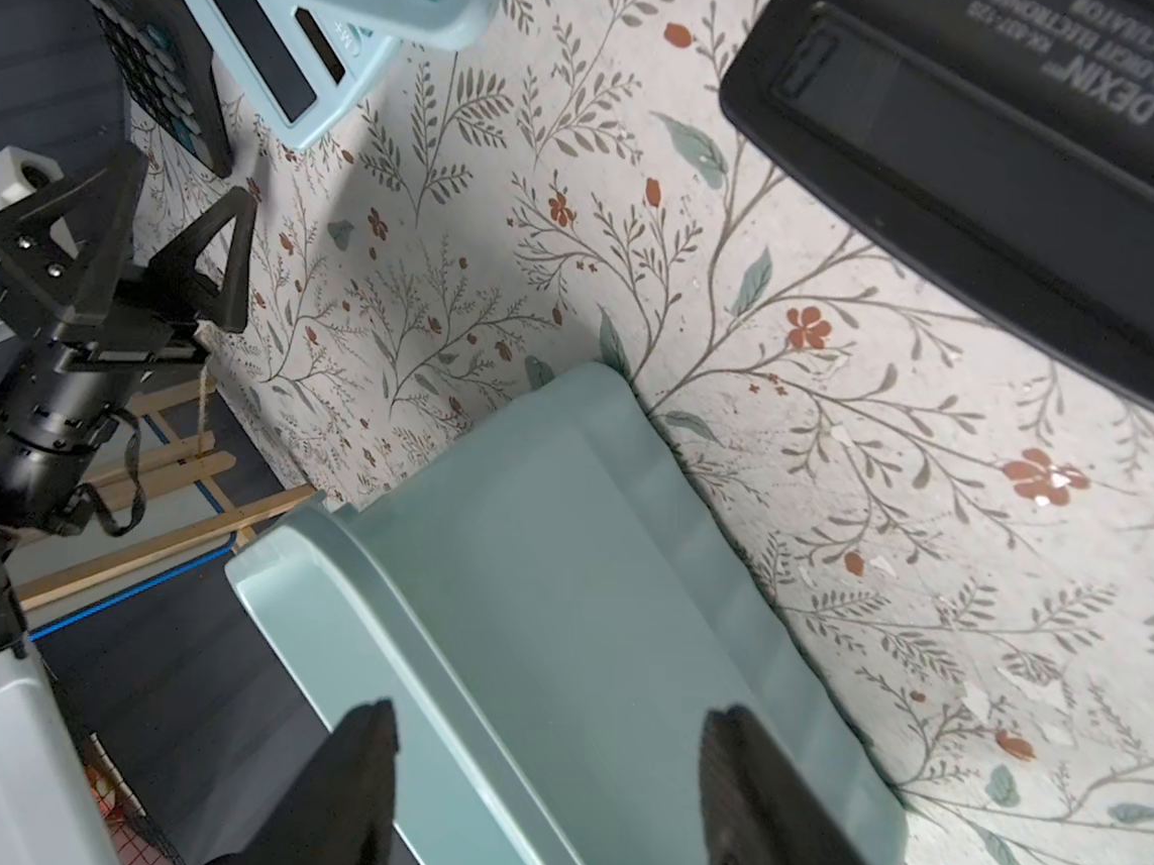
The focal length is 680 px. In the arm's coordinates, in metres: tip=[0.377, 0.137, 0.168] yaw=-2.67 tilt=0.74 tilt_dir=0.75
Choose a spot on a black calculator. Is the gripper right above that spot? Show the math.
Black calculator: at (156, 44)
Where the gripper would land: (939, 272)
Error right in the picture ≈ -0.430 m
Error up in the picture ≈ -0.011 m, ignoring height (the point only appears above the landing spot because of the viewpoint)
Picture right, in the arm's axes = (cos(yaw), sin(yaw)) = (cos(-2.67), sin(-2.67)) = (-0.891, -0.454)
Picture up, in the arm's axes = (-sin(yaw), cos(yaw)) = (0.454, -0.891)
Move = error right · picture right + error up · picture up = -0.430 · (-0.891, -0.454) + (-0.011) · (0.454, -0.891) = (0.378, 0.205) m
New position = tip + move = (0.377, 0.137) + (0.378, 0.205) = (0.755, 0.342) m
Length of the move = √(0.378² + 0.205²) = 0.430 m
Lined up (within 0.02 m)? 0.430 ≥ 0.02, so no
